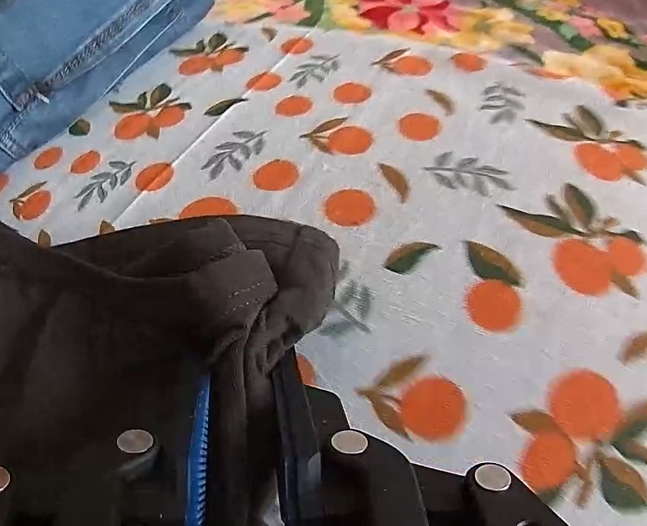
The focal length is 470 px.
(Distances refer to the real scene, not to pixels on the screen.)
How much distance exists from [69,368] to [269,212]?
103mm

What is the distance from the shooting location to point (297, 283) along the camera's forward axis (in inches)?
5.54

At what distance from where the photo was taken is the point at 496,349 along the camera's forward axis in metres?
0.150

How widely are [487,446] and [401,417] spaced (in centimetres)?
3.0

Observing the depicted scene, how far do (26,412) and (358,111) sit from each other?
0.662 feet

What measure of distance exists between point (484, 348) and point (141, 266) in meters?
0.118

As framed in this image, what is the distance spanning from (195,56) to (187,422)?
0.912 ft

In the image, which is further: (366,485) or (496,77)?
(496,77)

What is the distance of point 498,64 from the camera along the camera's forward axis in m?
0.247

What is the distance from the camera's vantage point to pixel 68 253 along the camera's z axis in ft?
0.548

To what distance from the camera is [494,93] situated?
0.759 ft

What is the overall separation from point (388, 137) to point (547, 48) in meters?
0.726

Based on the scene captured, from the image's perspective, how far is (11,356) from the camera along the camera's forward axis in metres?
0.141

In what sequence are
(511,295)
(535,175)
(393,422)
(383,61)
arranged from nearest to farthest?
1. (393,422)
2. (511,295)
3. (535,175)
4. (383,61)

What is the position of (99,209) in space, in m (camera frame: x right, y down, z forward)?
(-0.109, -0.026, 0.210)

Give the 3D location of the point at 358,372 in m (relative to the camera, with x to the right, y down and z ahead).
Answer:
(0.012, 0.036, 0.151)

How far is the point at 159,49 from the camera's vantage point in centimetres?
29.3

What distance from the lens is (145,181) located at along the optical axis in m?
0.218

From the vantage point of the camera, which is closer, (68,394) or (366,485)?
(366,485)

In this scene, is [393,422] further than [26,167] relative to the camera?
No

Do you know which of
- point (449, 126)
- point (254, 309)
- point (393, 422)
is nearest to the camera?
point (254, 309)

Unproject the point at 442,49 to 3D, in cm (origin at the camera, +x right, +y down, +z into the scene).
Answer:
(7.7, -12.7, 26.0)

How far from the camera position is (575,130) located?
0.209 meters
